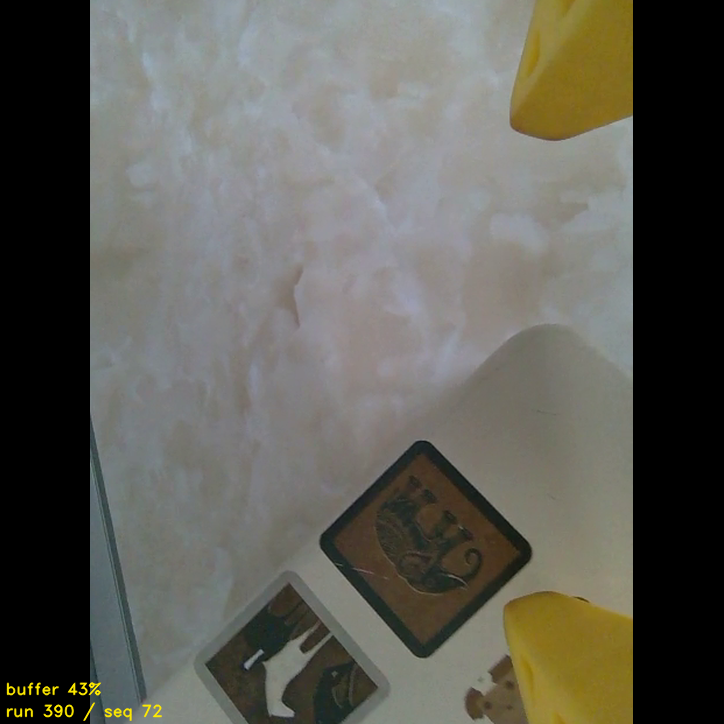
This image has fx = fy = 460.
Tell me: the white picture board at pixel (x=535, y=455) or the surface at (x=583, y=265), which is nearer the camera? the white picture board at pixel (x=535, y=455)
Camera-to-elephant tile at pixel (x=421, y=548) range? approximately 4in
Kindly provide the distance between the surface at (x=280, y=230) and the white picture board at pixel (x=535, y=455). approximately 6in
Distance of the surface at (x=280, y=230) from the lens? approximately 9in
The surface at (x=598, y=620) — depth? approximately 3in
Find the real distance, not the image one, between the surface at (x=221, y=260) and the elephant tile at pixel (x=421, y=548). approximately 6in
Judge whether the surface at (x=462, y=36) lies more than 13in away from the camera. nope
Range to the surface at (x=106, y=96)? approximately 9in
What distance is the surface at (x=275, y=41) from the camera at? approximately 9in
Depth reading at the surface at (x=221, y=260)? approximately 9in
